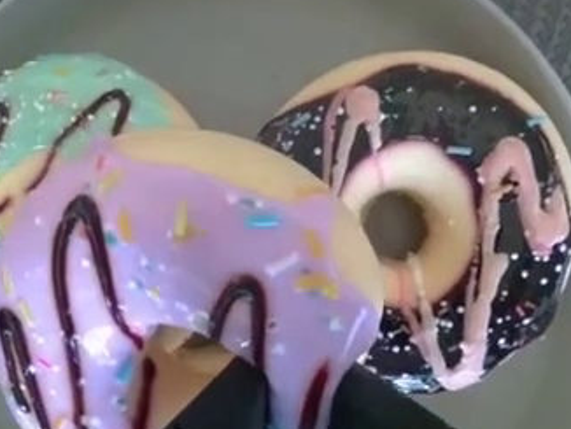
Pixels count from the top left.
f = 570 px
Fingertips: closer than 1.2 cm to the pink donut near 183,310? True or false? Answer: false
